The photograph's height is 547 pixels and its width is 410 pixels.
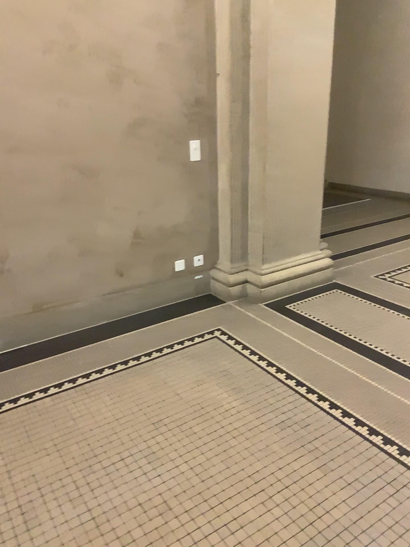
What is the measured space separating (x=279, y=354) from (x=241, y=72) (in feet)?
6.47

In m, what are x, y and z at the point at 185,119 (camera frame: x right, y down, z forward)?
(-0.13, -1.07, 3.27)

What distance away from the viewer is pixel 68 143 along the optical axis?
2.85 metres

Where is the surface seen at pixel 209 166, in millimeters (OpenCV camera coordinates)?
(40, -778, 3500)

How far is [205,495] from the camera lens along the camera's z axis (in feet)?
5.94

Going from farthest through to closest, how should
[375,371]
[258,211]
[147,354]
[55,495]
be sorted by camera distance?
[258,211] → [147,354] → [375,371] → [55,495]

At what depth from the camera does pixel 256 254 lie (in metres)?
3.55

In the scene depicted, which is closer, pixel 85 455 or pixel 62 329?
pixel 85 455

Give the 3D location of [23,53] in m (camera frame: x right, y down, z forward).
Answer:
(-1.03, -1.22, 2.58)

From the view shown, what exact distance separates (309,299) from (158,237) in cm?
128

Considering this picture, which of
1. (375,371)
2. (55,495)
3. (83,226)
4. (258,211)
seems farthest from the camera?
(258,211)

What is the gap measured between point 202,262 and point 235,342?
92cm

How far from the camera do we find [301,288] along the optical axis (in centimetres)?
376

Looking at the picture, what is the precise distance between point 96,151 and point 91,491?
203cm

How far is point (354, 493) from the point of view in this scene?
1.80 metres

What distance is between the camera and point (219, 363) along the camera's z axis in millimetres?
2746

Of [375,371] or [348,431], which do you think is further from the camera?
[375,371]

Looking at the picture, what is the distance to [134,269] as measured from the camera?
3.38 metres

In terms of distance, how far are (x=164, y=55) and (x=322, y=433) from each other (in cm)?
252

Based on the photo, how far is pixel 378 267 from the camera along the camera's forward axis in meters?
4.22

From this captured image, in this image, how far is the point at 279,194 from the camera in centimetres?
351

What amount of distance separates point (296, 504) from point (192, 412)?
0.71 meters

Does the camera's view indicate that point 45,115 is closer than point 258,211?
Yes
